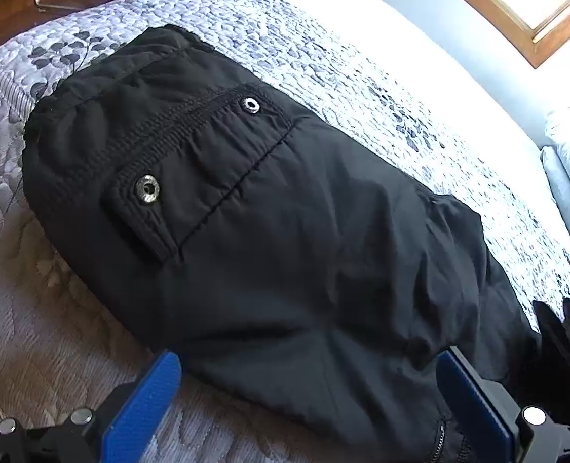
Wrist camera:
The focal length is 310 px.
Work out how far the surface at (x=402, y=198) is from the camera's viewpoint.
0.259 meters
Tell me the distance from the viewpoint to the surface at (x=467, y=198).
0.476 meters
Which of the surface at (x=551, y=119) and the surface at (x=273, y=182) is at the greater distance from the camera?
the surface at (x=551, y=119)
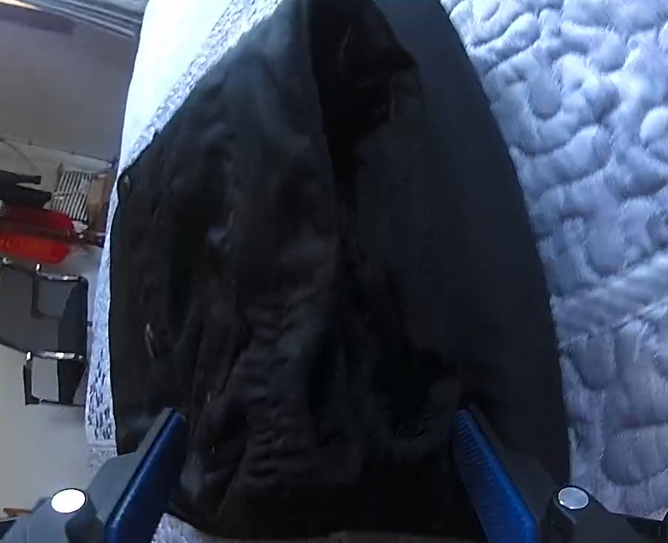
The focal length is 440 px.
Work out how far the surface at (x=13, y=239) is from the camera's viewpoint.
1.948 meters
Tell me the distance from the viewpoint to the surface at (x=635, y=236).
0.131 meters
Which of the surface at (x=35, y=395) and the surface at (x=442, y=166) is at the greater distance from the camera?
the surface at (x=35, y=395)
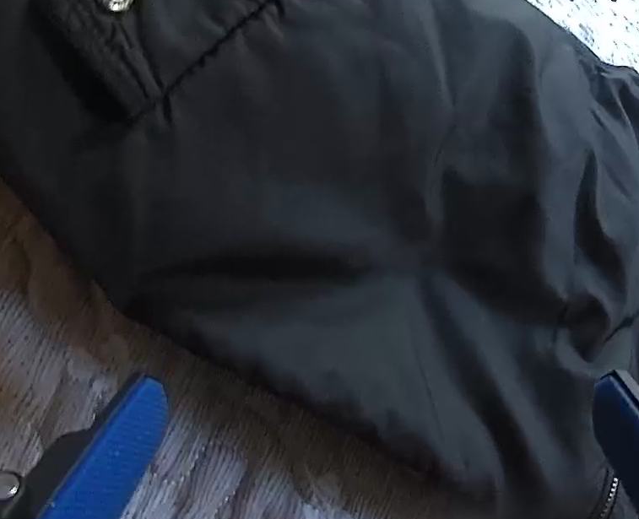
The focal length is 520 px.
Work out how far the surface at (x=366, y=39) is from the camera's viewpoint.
0.157 meters
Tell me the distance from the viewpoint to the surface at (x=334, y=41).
0.151 meters
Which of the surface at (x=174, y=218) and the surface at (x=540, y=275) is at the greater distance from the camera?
the surface at (x=540, y=275)
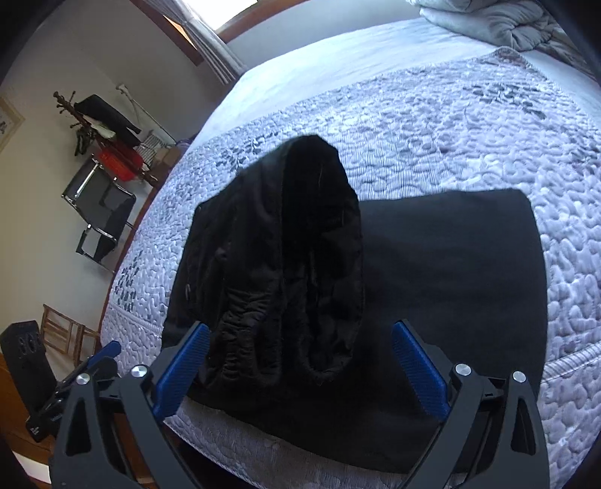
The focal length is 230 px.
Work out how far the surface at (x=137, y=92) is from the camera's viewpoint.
1.585 meters
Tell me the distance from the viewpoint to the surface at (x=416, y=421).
0.108 meters
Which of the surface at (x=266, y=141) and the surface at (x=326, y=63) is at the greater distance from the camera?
the surface at (x=326, y=63)
